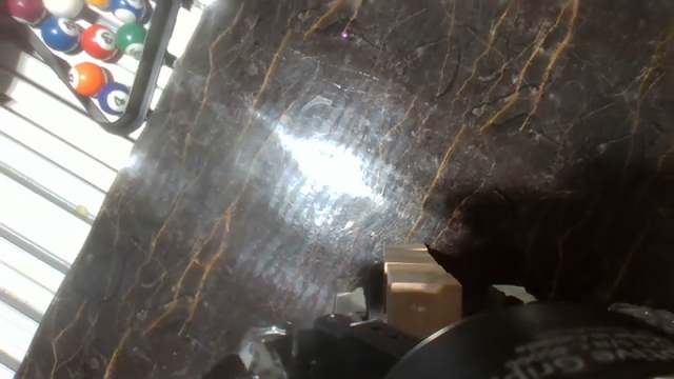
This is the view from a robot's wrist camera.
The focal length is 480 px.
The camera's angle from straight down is 3°.
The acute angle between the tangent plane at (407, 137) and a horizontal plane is 0°.
